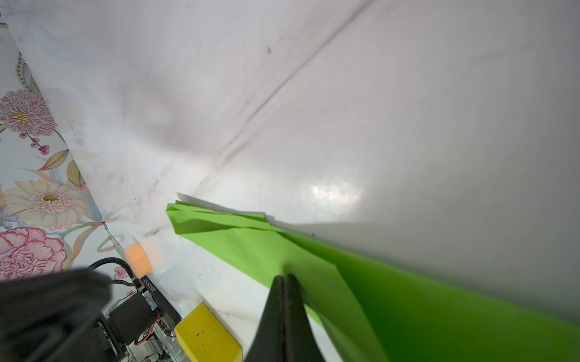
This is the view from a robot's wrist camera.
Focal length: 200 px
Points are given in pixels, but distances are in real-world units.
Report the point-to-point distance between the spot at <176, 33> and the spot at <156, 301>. 43.0 cm
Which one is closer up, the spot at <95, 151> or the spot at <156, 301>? The spot at <95, 151>
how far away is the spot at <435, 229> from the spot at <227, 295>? 15.2 cm
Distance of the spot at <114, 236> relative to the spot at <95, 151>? 33.9 cm
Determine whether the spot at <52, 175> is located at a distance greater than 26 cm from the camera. Yep
